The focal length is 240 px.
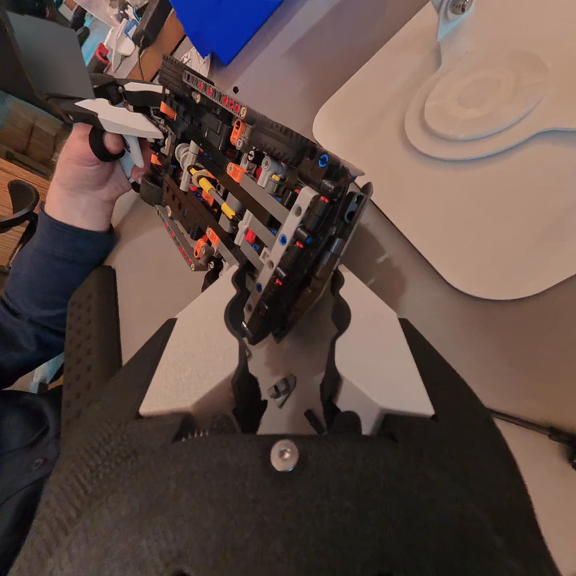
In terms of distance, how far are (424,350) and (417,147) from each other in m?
0.154

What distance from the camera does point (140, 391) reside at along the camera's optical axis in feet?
0.213

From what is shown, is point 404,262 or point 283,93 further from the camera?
point 283,93

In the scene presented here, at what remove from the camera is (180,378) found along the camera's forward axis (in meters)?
0.069

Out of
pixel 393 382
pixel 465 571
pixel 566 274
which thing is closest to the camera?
pixel 465 571

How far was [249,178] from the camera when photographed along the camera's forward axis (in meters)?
0.146

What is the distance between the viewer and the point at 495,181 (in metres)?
0.142

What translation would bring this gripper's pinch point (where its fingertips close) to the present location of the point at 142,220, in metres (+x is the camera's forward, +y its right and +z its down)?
(0.212, -0.219, -0.087)

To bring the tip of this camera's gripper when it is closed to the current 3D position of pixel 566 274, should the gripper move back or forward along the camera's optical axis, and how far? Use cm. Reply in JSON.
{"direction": "back", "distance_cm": 3.6}

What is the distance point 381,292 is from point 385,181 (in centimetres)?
8.4

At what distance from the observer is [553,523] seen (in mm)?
101

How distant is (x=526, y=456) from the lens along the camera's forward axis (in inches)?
4.33

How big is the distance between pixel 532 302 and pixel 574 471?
7.3 cm

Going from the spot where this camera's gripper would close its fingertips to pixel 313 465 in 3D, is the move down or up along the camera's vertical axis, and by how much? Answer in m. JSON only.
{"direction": "down", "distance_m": 0.050}

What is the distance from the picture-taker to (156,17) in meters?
0.440

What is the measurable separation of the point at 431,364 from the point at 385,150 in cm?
17.1

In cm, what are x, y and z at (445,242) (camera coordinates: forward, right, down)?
(14.7, 9.6, -2.8)

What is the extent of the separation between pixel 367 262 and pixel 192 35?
1.255 feet

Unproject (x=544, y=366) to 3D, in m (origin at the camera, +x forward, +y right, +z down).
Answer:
(0.115, 0.122, 0.037)

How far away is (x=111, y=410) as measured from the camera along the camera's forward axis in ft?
0.199

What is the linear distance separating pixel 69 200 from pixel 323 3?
15.64 inches

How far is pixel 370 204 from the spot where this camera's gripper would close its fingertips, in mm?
84

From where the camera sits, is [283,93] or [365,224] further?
[283,93]

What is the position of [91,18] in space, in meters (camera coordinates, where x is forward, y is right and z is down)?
(1.016, -0.824, -1.133)

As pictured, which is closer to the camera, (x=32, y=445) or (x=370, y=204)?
(x=370, y=204)

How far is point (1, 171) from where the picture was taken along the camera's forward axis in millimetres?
534

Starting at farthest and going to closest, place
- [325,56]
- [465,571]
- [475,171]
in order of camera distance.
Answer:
[325,56] > [475,171] > [465,571]
